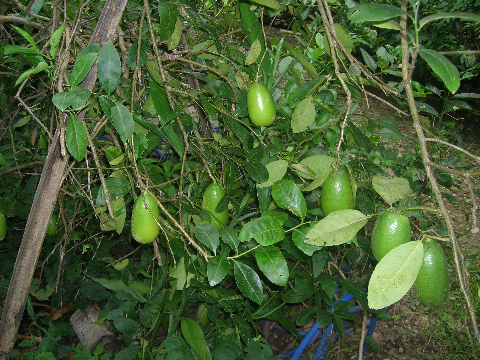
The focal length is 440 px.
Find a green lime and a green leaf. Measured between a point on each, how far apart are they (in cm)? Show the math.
Green lime: pixel (432, 276), depth ≈ 49.3 cm
Green leaf: pixel (395, 274), depth ≈ 45.1 cm
Gap in the image plane ≈ 5.8 cm
Depth gap = 49.3 - 45.1 = 4.2 cm
Total distance = sqrt(gap in the image plane^2 + depth gap^2) = sqrt(5.8^2 + 4.2^2) = 7.2 cm
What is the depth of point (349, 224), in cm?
51.5
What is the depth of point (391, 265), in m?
0.456
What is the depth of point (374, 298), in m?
0.448
